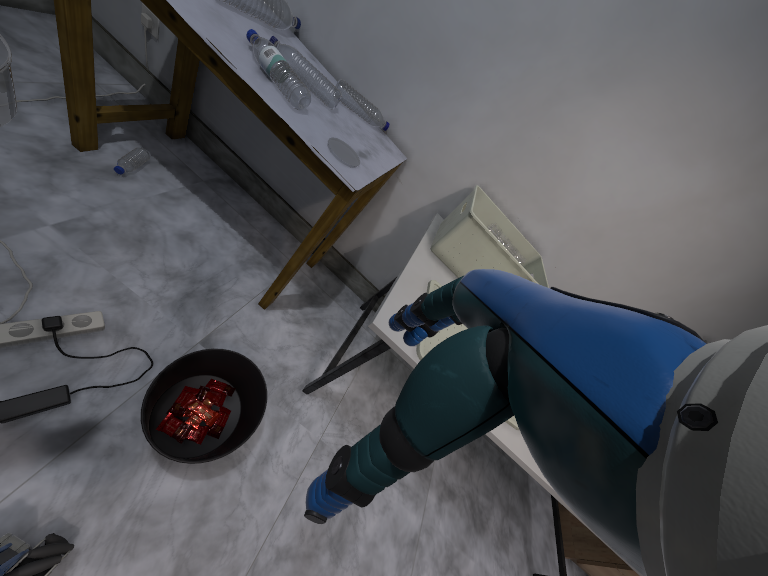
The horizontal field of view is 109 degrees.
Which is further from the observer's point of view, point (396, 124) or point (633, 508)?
point (396, 124)

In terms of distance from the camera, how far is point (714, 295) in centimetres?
101.2

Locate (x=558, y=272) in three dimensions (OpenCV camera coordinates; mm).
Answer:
(743, -66, 1163)

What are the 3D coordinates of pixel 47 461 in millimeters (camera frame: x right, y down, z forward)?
(-836, 431, 678)

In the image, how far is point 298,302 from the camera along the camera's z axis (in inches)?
53.55

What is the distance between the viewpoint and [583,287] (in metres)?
1.161

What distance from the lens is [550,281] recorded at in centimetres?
119.6

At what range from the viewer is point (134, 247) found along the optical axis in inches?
40.56

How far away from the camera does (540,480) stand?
734mm

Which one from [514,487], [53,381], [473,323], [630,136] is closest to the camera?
[473,323]

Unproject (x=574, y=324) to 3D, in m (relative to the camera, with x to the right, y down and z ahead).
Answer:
(0.044, 0.008, 0.063)

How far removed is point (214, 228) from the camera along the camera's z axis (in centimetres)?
127.5

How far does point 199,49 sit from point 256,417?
3.382 ft

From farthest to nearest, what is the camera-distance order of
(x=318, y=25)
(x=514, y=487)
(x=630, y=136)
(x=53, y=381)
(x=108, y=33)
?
(x=514, y=487)
(x=108, y=33)
(x=318, y=25)
(x=630, y=136)
(x=53, y=381)

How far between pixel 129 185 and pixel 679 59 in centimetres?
190.8

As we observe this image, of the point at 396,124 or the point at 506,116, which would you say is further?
the point at 396,124

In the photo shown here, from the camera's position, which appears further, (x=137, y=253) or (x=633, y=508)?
(x=137, y=253)

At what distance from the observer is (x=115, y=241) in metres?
1.001

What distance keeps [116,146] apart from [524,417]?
1750 millimetres

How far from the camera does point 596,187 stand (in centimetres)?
95.8

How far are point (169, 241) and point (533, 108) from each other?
4.750ft

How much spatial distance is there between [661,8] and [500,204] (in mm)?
605

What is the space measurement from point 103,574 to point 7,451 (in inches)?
14.62
